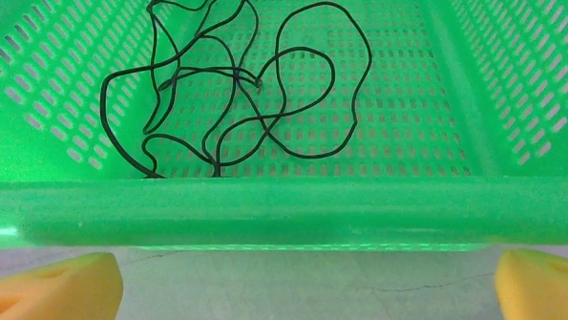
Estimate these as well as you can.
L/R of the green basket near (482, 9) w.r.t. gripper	right
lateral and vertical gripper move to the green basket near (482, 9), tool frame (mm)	right 107, up 38
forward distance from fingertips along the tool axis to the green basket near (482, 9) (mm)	167
